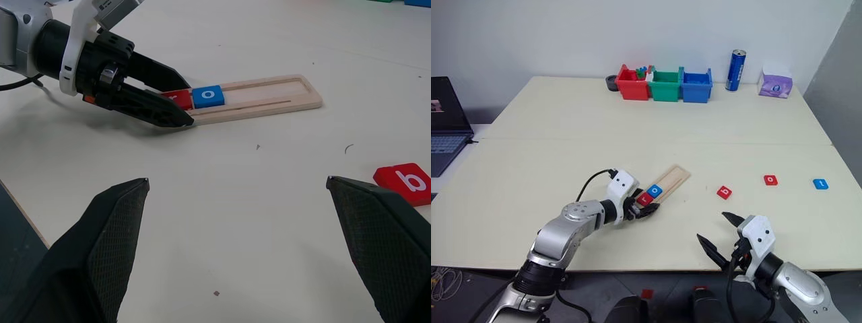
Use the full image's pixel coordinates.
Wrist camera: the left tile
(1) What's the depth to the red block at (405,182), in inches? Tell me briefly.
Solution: Measured from the camera, the red block at (405,182) is 7.1 inches away.
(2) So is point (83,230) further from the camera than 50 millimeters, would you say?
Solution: Yep.
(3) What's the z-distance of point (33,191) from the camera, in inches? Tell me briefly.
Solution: The depth of point (33,191) is 8.5 inches.
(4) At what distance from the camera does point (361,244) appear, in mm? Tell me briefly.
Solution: The depth of point (361,244) is 80 millimeters.
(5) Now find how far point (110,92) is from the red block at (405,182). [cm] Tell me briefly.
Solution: distance from the red block at (405,182) to point (110,92) is roughly 23.3 centimeters
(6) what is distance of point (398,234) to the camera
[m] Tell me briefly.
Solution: Point (398,234) appears at a camera distance of 0.065 meters.
